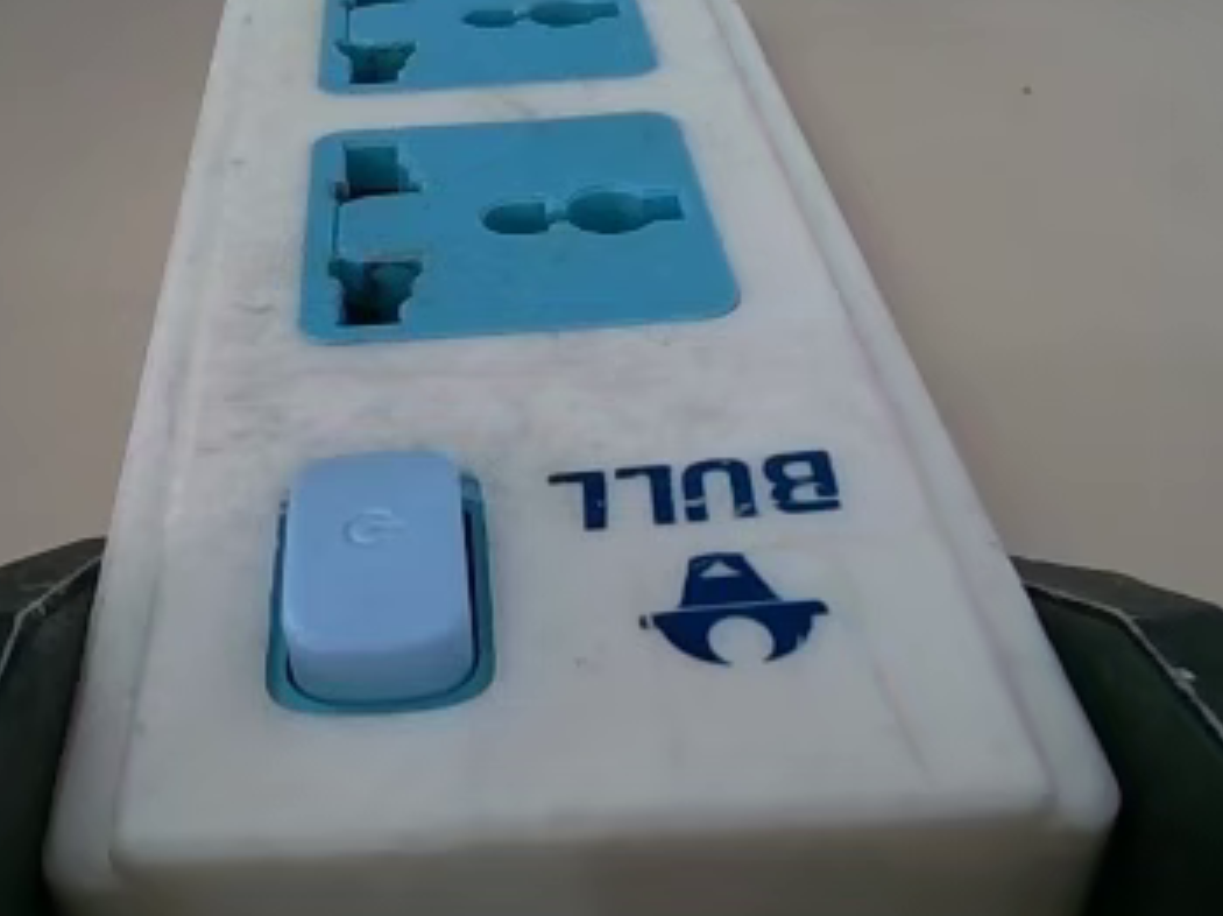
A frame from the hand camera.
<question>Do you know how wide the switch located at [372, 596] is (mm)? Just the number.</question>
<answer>10</answer>
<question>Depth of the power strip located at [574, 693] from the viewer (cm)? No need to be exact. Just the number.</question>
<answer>7</answer>
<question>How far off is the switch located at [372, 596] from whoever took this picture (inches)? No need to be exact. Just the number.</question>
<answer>3</answer>
